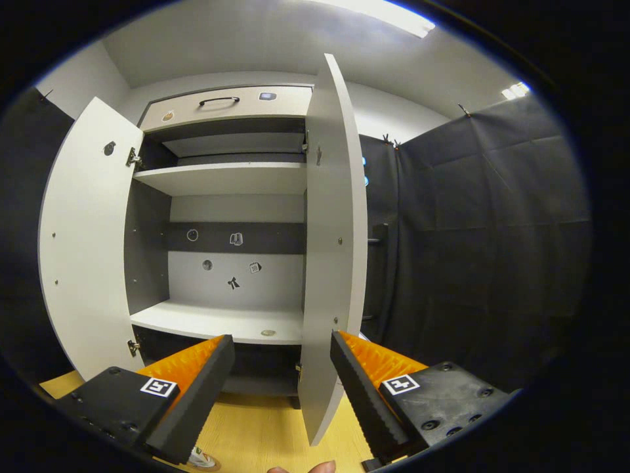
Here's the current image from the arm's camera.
the surface at (307, 87) camera range = 0.473 metres
the surface at (205, 332) observed depth = 0.407 metres
est. distance the surface at (197, 90) to the surface at (183, 119) = 0.144 metres
the surface at (376, 374) z-depth = 0.083 metres
the surface at (183, 119) depth from viewpoint = 0.395 metres
the surface at (197, 90) depth = 0.411 metres
